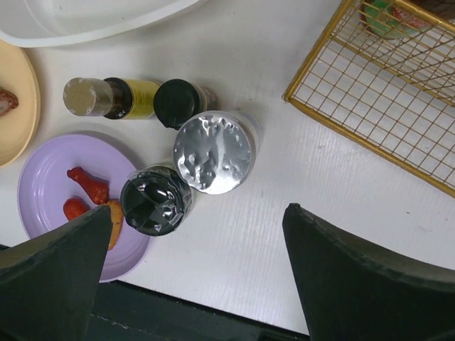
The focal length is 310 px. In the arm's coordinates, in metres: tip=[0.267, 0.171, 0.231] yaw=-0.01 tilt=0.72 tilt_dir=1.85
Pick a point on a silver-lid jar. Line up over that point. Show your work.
Silver-lid jar: at (213, 151)
Going straight down, the gripper lands at: (222, 181)
Error right in the picture ≈ -0.006 m
Error up in the picture ≈ 0.020 m
Picture right, in the arm's axes = (cos(yaw), sin(yaw)) = (cos(-0.01), sin(-0.01)) = (1.000, -0.010)
Picture up, in the arm's axes = (-sin(yaw), cos(yaw)) = (0.010, 1.000)
Move = error right · picture right + error up · picture up = -0.006 · (1.000, -0.010) + 0.020 · (0.010, 1.000) = (-0.006, 0.020) m
Target = tip + move = (0.267, 0.171) + (-0.006, 0.020) = (0.261, 0.191) m
Distance to move = √((-0.006)² + 0.020²) = 0.021 m
Already lined up (within 0.02 m)? 0.021 ≥ 0.02, so no
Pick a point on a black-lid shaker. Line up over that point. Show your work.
Black-lid shaker: at (154, 200)
Going straight down, the gripper lands at: (222, 181)
Error right in the picture ≈ -0.066 m
Error up in the picture ≈ -0.030 m
Picture right, in the arm's axes = (cos(yaw), sin(yaw)) = (cos(-0.01), sin(-0.01)) = (1.000, -0.010)
Picture up, in the arm's axes = (-sin(yaw), cos(yaw)) = (0.010, 1.000)
Move = error right · picture right + error up · picture up = -0.066 · (1.000, -0.010) + (-0.030) · (0.010, 1.000) = (-0.066, -0.029) m
Target = tip + move = (0.267, 0.171) + (-0.066, -0.029) = (0.201, 0.142) m
Distance to move = √((-0.066)² + (-0.029)²) = 0.072 m
Already lined up (within 0.02 m)? 0.072 ≥ 0.02, so no
